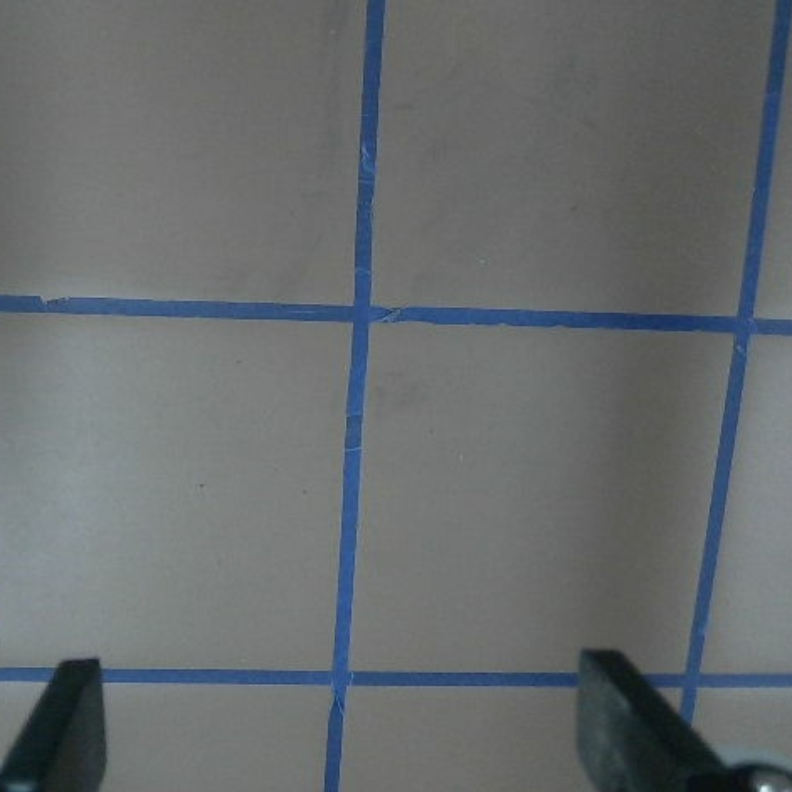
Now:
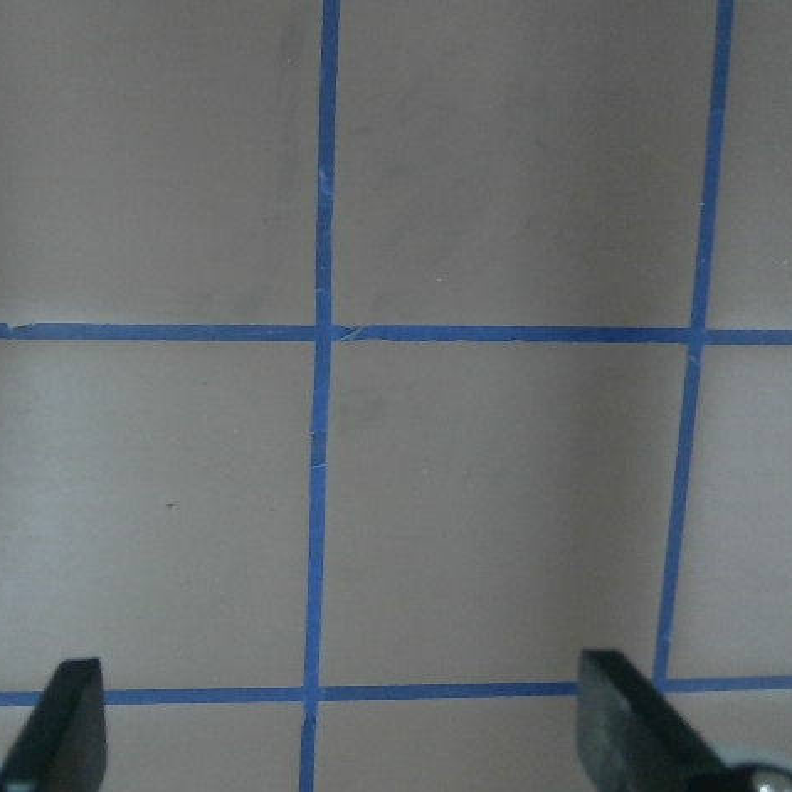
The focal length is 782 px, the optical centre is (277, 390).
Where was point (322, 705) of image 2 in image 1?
[350, 689]
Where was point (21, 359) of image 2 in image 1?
[53, 333]
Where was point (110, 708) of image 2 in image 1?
[133, 690]
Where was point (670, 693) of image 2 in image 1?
[701, 689]
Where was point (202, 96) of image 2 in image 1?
[244, 67]
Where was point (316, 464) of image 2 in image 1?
[350, 447]
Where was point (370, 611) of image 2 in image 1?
[400, 597]
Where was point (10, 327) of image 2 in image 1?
[43, 300]
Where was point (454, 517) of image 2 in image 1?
[489, 504]
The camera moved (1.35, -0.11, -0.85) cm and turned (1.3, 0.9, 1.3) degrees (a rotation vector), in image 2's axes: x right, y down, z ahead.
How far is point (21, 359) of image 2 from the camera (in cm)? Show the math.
In image 1: (53, 333)
Lens distortion: small
Corrected for the turn = (53, 333) rotated by (-1.3, -0.9, -1.3) degrees = (39, 356)
Disparity in x = 39 - 21 = 18 px
Pixels from centre = 39 - 277 = -238 px
Depth = (focal length * move right - pixels from centre * move ahead) / disparity = (782 * 1.35 - (-238) * (-0.85)) / 18 = (1055.7 - 202.3) / 18 = 853.4 / 18 = 47.4 cm
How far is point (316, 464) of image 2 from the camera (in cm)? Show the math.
In image 1: (350, 447)
Lens distortion: small
Corrected for the turn = (350, 447) rotated by (-1.3, -0.9, -1.3) degrees = (339, 463)
Disparity in x = 339 - 316 = 23 px
Pixels from centre = 339 - 277 = 62 px
Depth = (focal length * move right - pixels from centre * move ahead) / disparity = (782 * 1.35 - 62 * (-0.85)) / 23 = (1055.7 - (-52.7)) / 23 = 1108.4 / 23 = 48.2 cm
